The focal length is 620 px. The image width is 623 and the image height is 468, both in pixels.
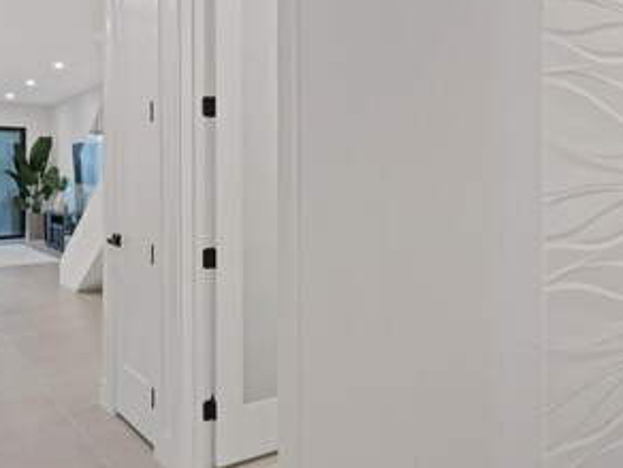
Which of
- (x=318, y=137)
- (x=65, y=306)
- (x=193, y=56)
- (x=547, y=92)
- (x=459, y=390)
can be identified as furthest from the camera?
(x=65, y=306)

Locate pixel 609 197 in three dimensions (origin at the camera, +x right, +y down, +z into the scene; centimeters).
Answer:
(67, -8, 130)

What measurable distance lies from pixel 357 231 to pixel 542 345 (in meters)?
0.60

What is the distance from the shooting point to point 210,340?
269 centimetres

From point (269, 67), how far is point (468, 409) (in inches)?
74.8

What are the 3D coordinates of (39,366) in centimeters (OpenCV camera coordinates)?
(-173, 84, 442)

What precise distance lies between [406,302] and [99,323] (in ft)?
15.1

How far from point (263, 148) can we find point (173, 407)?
1144 mm

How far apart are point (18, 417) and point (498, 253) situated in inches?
120

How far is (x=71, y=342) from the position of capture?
500 centimetres

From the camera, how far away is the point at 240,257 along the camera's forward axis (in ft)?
8.96

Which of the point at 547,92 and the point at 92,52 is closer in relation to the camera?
the point at 547,92

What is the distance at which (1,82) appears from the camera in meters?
10.4

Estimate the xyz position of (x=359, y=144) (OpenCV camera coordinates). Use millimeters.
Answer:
(131, -237, 1599)

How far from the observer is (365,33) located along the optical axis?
154 centimetres

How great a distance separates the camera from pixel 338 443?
5.74ft

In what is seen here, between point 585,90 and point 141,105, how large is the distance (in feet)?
7.36

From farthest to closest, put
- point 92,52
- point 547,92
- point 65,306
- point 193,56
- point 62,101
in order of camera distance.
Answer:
point 62,101 > point 92,52 > point 65,306 > point 193,56 > point 547,92

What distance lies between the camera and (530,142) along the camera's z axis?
3.81 ft

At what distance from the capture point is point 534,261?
3.86 feet

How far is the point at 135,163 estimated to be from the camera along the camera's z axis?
3.08 m

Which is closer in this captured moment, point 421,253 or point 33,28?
point 421,253

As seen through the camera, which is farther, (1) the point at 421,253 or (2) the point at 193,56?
(2) the point at 193,56
